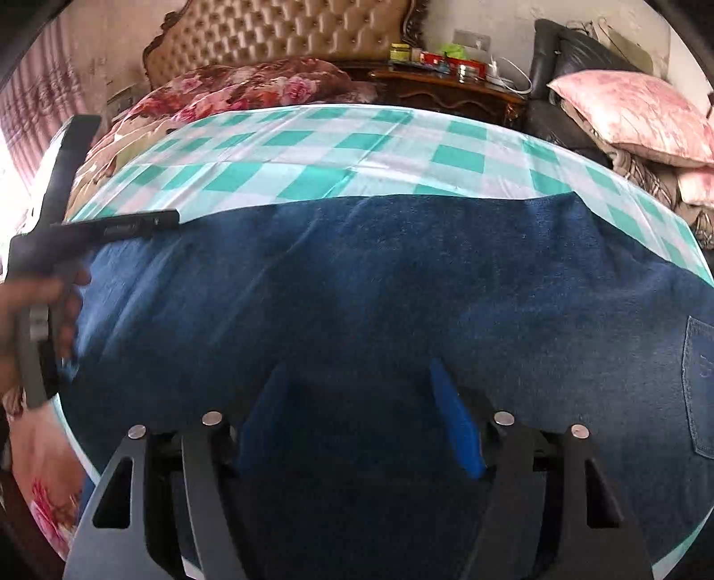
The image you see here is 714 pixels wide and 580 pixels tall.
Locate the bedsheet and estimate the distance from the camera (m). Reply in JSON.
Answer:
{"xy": [285, 156], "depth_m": 0.284}

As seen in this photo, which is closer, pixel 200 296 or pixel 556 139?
pixel 200 296

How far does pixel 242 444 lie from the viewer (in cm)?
6.6

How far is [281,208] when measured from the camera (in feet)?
0.630

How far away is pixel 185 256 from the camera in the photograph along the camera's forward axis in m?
0.175

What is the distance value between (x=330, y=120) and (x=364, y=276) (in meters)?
0.333

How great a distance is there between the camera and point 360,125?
33.4 centimetres

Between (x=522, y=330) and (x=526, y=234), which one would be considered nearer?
(x=522, y=330)

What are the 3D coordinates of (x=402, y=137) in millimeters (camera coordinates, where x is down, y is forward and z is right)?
(-196, 298, 54)

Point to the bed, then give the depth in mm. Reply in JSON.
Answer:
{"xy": [312, 147], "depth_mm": 293}

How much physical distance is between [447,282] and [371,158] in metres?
0.183

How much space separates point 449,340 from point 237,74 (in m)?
1.438

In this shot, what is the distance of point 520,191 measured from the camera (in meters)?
0.221

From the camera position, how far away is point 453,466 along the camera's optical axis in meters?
0.093

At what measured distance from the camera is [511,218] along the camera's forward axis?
17.2cm

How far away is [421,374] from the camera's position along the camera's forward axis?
0.117 metres

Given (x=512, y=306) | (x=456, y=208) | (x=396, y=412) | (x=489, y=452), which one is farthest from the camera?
(x=456, y=208)

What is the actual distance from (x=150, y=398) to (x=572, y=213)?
319 millimetres

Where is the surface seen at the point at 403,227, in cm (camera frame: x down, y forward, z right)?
(-4.3, 17.0, 2.8)
